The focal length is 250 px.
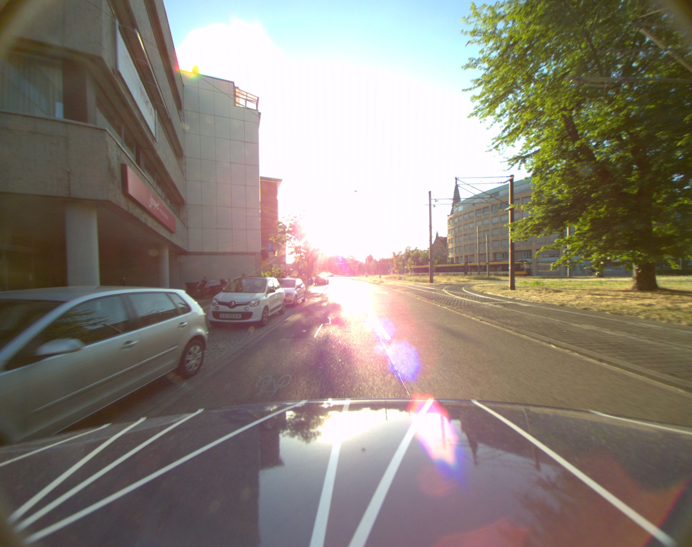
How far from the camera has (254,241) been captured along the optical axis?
22.0 metres

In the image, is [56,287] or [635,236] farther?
[56,287]

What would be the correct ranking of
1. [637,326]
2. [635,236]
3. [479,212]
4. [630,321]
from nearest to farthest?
[637,326]
[630,321]
[635,236]
[479,212]

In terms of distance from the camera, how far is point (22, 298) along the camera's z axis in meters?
13.6

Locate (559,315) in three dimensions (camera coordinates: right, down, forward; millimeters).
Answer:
(7481, 1472, 8507)

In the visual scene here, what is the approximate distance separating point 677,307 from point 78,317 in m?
14.1

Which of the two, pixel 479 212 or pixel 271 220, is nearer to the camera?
pixel 271 220

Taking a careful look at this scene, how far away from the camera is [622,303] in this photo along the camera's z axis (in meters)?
8.99

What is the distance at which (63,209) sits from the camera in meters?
6.73

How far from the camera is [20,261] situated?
53.9 ft

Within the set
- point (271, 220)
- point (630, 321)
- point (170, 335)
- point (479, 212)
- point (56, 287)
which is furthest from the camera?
point (479, 212)

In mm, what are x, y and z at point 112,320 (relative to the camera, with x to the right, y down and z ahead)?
(-2691, 548, 2843)

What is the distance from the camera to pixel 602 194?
30.3 feet

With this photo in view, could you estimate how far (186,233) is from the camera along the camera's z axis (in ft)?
65.9

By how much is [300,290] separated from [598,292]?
1445 centimetres

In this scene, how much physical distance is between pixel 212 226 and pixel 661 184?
25.6 m

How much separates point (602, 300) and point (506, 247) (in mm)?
69269

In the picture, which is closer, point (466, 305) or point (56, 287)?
point (466, 305)

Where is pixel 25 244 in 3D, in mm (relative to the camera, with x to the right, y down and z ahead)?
(-15972, -1441, 12359)

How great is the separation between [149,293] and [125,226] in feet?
40.9

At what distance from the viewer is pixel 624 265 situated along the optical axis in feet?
31.7

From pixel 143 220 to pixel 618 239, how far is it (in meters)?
17.7

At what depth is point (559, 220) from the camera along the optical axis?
432 inches
